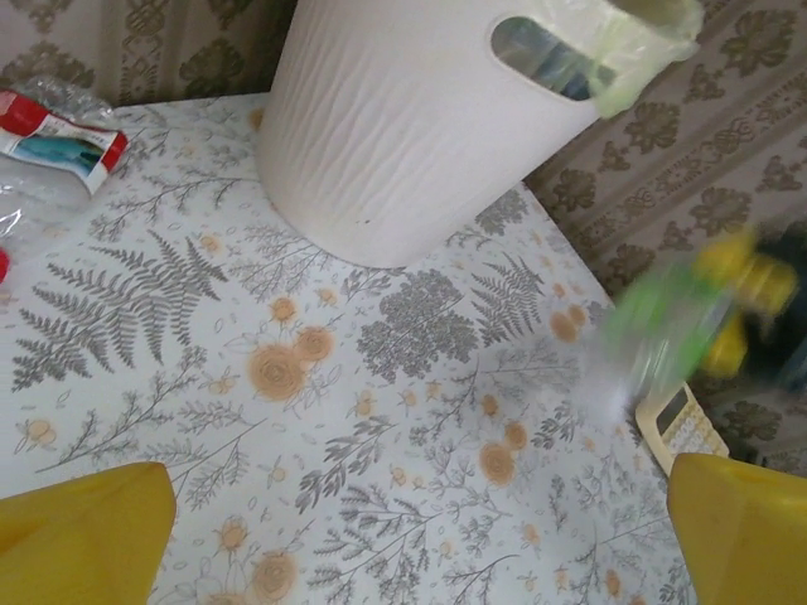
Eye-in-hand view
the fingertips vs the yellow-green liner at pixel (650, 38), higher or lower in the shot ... lower
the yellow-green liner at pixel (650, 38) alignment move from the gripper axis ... right 13cm / up 9cm
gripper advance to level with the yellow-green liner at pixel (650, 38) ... 24cm
